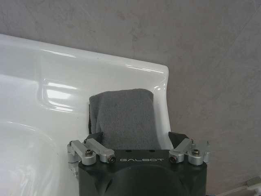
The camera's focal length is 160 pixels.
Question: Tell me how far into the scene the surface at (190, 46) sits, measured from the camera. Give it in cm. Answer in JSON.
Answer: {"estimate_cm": 26.6}

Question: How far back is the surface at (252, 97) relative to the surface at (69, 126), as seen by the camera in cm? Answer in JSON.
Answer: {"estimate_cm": 8.9}

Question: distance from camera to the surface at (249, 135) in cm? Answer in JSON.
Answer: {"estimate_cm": 44.8}

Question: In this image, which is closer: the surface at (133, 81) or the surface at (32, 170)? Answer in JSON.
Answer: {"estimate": "surface at (32, 170)"}

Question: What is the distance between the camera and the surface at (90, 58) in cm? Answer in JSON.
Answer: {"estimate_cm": 27.1}

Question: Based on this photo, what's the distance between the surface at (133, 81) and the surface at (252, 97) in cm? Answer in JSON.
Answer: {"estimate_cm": 26.9}

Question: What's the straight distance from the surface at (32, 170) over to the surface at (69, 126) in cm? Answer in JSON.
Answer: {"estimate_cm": 7.4}

